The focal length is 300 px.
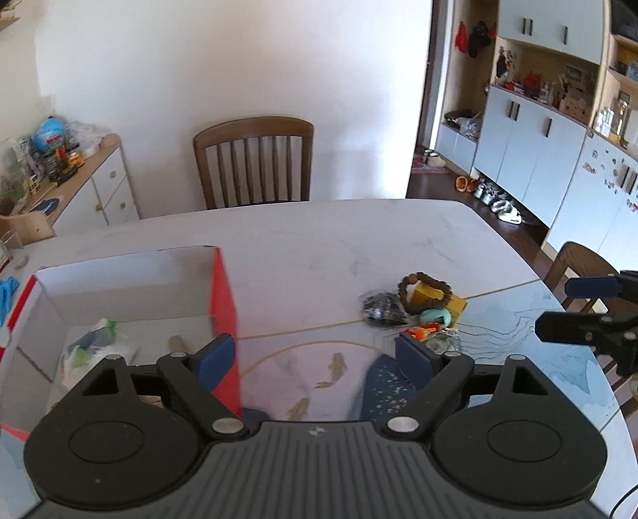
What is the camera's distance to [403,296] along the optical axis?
14.86 inches

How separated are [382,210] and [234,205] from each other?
0.780 m

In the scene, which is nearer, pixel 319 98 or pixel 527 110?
pixel 319 98

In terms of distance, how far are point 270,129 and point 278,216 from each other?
625mm

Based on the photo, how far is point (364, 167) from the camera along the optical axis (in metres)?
1.309

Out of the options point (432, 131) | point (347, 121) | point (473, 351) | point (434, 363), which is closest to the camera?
point (434, 363)

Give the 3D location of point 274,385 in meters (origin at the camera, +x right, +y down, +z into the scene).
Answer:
(-0.044, 0.129, 0.303)

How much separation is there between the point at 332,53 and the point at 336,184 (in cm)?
59.6

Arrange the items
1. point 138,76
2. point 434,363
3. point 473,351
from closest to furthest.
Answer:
point 434,363, point 473,351, point 138,76

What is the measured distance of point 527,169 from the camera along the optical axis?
5.684ft

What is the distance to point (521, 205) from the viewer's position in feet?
6.466

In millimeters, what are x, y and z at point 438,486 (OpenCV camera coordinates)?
(21, 37, 37)

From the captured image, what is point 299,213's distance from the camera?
55.3 centimetres

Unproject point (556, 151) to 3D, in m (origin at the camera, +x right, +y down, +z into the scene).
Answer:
(1.627, -0.773, 1.421)

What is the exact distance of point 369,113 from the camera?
1.136 metres

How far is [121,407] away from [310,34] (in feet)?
3.929

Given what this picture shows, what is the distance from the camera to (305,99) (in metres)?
1.040

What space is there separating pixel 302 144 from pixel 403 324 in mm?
898

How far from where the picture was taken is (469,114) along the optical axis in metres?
2.458

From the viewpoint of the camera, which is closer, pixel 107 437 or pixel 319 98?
pixel 107 437

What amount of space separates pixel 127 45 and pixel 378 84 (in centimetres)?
100.8

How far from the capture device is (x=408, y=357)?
0.121 meters

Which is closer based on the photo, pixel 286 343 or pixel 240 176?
pixel 286 343
